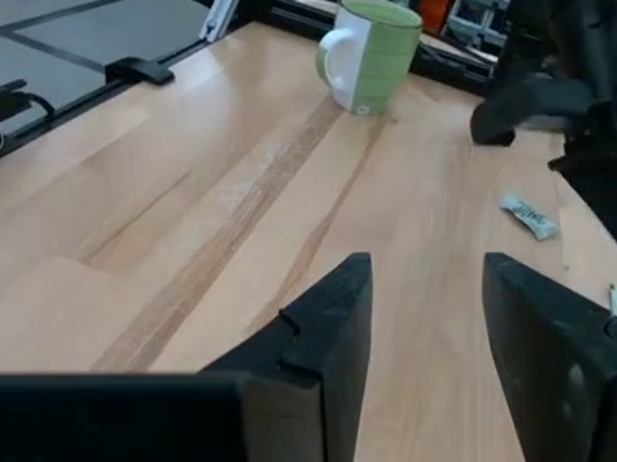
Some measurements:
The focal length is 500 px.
The range from the camera to the green mug is 48 cm.
The green mug measures 9 cm across.
